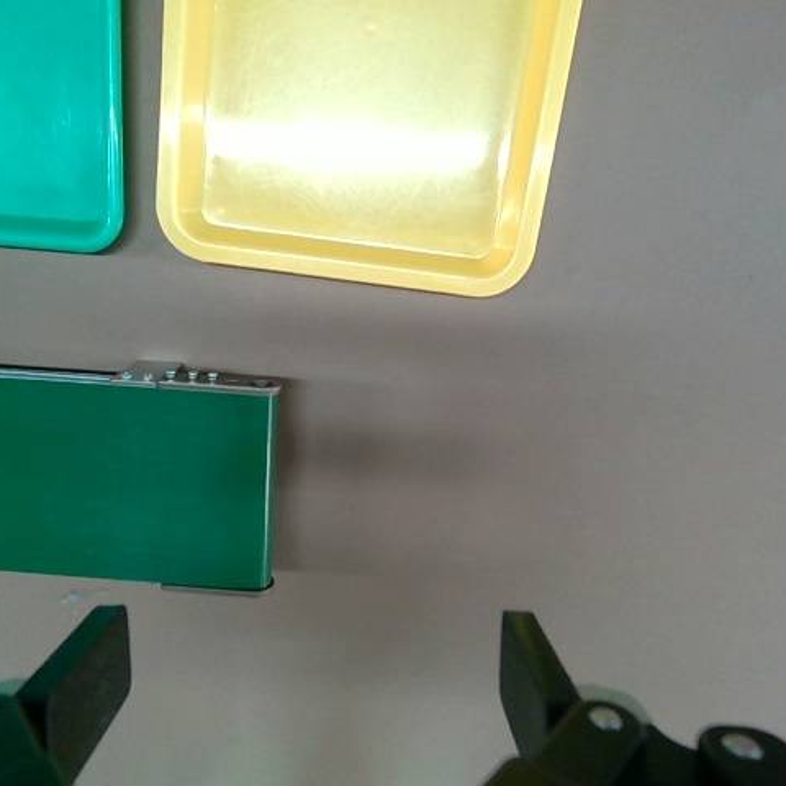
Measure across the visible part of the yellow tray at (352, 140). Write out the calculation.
Actual size ≈ 26.4 cm
Edge pixels: (161, 133), (552, 149)
Size in the image = √((552 - 161)² + (149 - 133)²) = 391 px
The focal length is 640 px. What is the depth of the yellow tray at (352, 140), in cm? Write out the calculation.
Depth = focal length · actual size / size in the image = 640 · 26.4 / 391 = 43.2 cm
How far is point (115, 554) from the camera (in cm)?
46.2
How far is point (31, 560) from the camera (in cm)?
46.4
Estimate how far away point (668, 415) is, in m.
0.500
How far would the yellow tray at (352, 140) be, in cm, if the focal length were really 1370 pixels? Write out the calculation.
Depth = focal length · actual size / size in the image = 1370 · 26.4 / 391 = 92.5 cm
